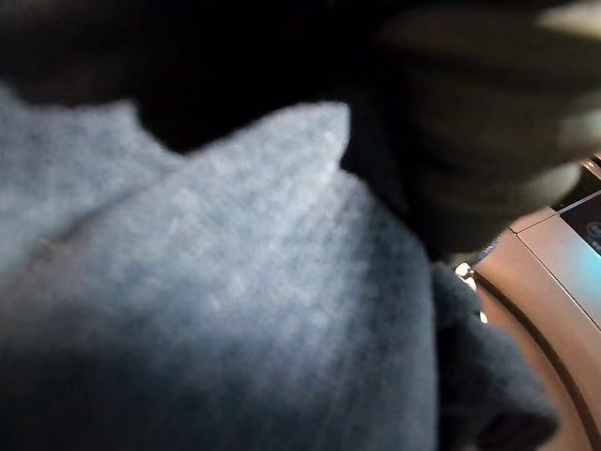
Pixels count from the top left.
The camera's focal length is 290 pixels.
(1) Need depth of the point at (377, 358) from the camera.
Solution: 3.1 in
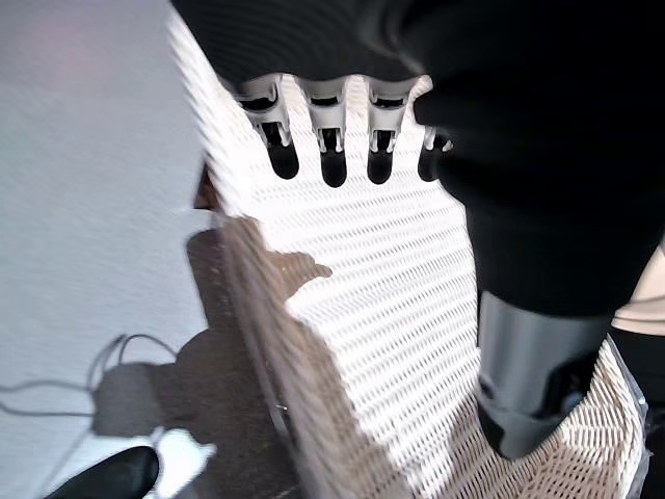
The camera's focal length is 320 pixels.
(2) Need depth of the point at (544, 304) from the camera.
Solution: 2.4 in
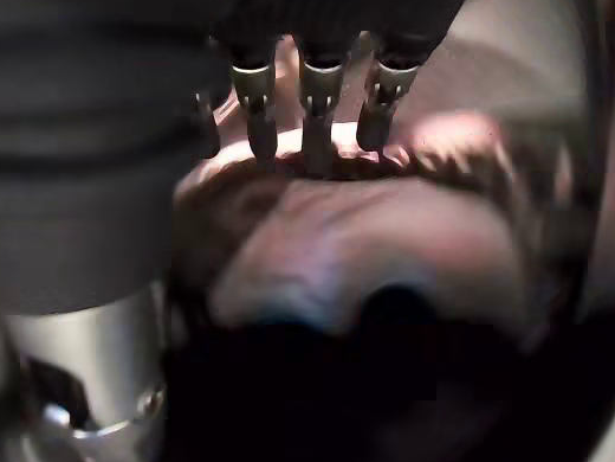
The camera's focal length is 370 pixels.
(3) Need depth of the point at (138, 428) from the camera.
Solution: 3.1 in
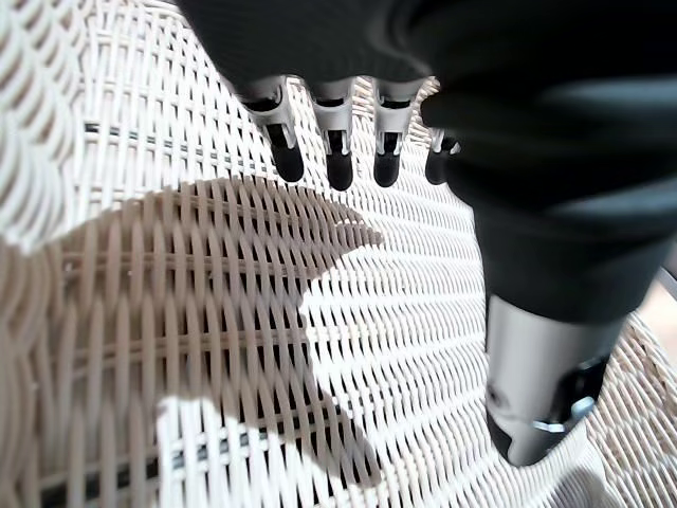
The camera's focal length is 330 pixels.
(4) Need depth of the point at (300, 234) from the camera.
Solution: 6.4 in
